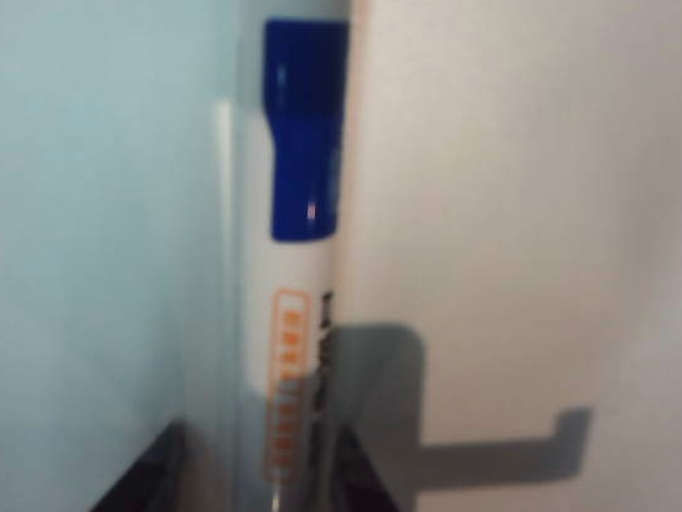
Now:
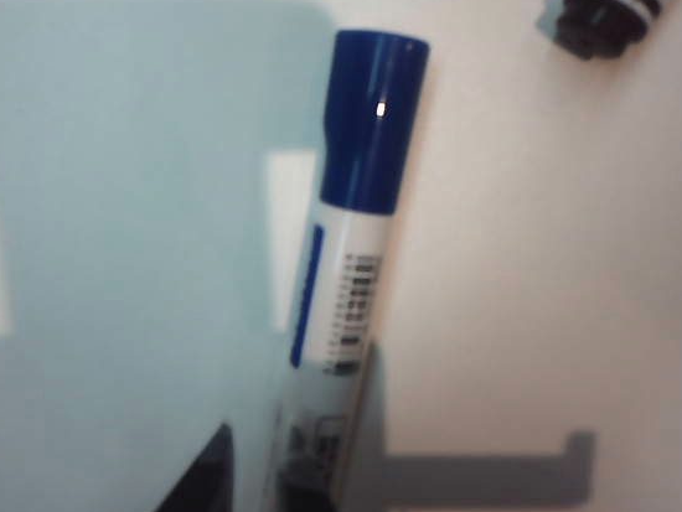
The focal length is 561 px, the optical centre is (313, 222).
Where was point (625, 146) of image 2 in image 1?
out of view
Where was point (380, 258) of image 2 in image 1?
moved
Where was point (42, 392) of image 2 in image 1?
out of view
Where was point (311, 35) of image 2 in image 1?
out of view
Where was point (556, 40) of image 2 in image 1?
out of view
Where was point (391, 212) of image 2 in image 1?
moved
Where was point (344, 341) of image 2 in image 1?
moved
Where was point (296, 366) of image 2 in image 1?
moved
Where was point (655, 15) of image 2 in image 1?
out of view
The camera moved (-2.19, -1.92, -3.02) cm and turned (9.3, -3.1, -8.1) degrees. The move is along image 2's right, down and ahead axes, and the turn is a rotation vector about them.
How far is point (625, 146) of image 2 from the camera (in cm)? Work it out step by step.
Same point in image 1: out of view, so can't triangulate
Depth by eye ~ 11.3 cm
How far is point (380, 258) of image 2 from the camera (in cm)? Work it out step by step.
Same point in image 1: it moved, so can't triangulate
Depth by eye ~ 10.4 cm
